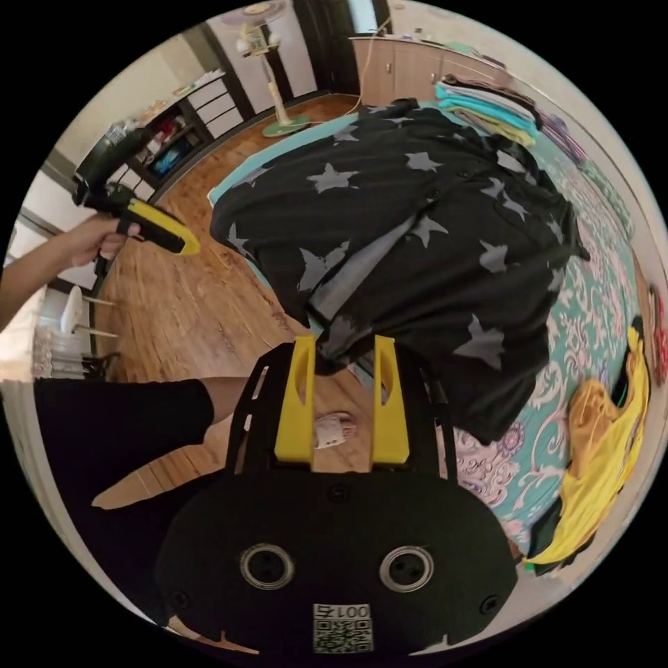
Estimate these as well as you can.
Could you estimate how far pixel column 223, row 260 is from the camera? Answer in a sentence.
The depth is 103.0 cm.

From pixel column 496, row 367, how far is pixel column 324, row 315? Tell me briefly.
Just about 21.8 cm.

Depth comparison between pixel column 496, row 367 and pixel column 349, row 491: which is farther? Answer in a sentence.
That's pixel column 496, row 367.

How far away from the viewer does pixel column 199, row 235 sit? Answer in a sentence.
It's about 109.9 cm away.

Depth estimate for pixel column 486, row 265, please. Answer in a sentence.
I'd say 21.4 cm.

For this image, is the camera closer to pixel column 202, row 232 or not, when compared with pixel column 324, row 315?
No

